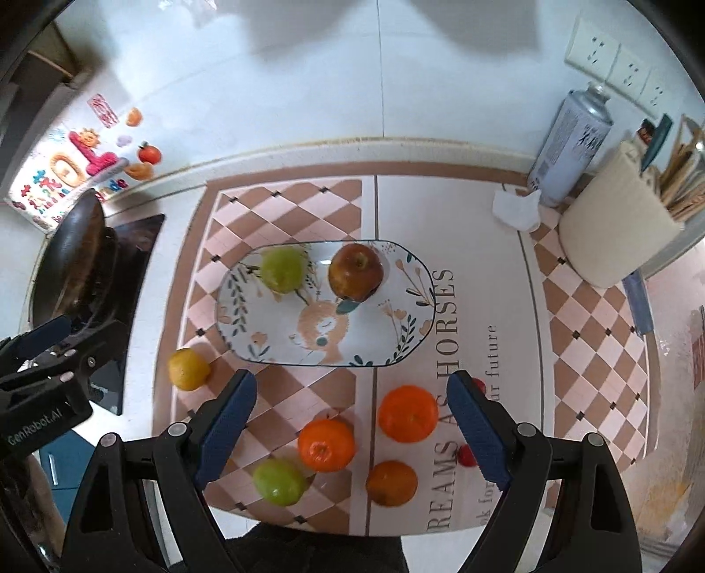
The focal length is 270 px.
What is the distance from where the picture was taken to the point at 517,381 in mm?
289

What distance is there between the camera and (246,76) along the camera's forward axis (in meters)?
0.265

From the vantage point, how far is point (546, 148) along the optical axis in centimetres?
30.5

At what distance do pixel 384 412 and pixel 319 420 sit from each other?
0.071m

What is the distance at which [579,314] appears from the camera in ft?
0.997

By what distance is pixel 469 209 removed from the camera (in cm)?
37.9

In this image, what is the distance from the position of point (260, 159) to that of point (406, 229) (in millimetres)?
285

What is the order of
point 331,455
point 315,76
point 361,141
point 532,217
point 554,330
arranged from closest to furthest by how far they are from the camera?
point 331,455
point 315,76
point 554,330
point 532,217
point 361,141

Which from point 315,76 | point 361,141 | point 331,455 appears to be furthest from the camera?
point 361,141

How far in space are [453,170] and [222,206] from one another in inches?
16.26

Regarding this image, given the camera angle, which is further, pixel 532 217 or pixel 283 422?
pixel 532 217

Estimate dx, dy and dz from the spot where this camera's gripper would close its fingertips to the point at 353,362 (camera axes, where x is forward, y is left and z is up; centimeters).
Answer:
(16.5, -0.2, -3.3)

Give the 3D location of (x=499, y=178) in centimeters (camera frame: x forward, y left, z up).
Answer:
(39.7, -26.5, 21.5)

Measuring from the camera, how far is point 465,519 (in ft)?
0.767

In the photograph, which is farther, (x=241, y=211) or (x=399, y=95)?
(x=241, y=211)

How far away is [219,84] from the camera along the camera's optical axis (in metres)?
0.268

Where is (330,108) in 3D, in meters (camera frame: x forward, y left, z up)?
(0.335, 0.030, 0.287)

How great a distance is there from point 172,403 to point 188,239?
0.278 meters

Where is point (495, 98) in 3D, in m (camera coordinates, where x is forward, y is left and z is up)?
(0.277, -0.214, 0.299)

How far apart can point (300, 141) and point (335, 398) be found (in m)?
0.401

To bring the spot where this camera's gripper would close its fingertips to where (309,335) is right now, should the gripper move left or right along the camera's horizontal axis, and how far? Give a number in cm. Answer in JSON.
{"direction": "left", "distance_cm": 5.1}

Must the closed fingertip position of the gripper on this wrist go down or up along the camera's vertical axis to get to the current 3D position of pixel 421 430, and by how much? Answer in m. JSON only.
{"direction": "down", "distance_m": 0.096}

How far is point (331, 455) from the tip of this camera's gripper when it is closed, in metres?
0.170

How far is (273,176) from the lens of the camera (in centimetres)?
43.8

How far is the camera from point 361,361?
0.969 ft

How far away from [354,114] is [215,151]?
25.9 centimetres

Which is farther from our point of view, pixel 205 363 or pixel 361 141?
pixel 361 141
